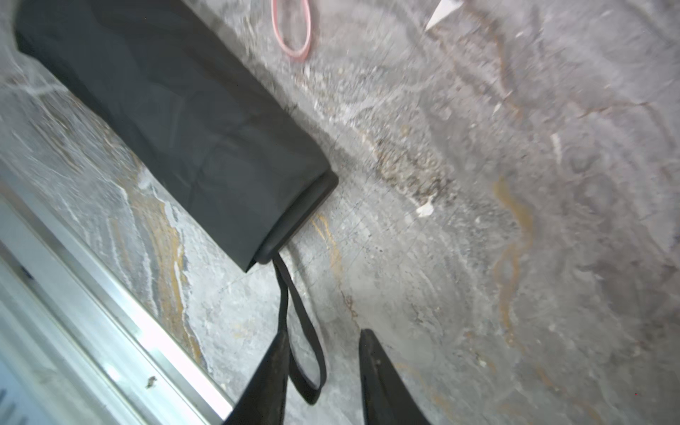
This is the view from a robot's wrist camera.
1. how far the spot at column 407, row 255 from the spot at column 50, row 123
[millimetres] A rough figure will do. Spell it out.
two hundred thirty-one millimetres
2. For this image, is the camera closer to the spot at column 419, row 340 or not, when compared with the spot at column 50, row 123?
yep
3. The spot at column 407, row 255 is less than 200 millimetres from camera, true?
yep
4. Distance of the spot at column 461, row 106 from camera < 200 millimetres?
yep
